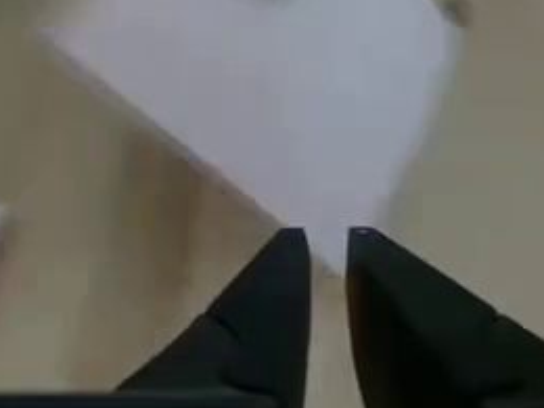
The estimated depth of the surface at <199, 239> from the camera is 16.2 cm.
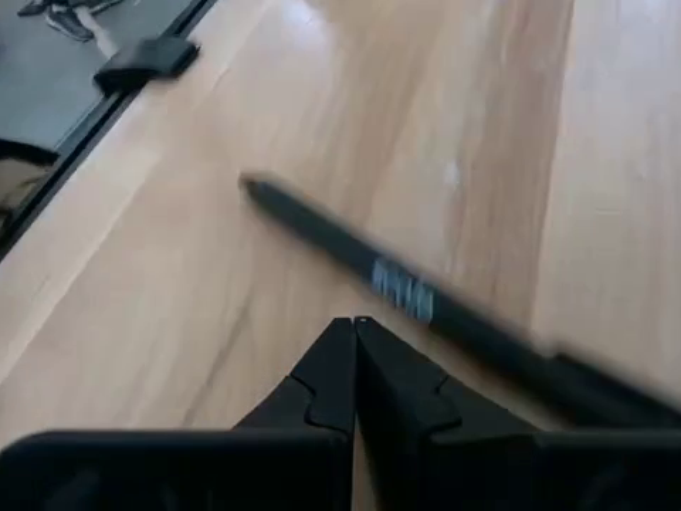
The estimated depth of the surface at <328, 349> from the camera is 8.5 cm.
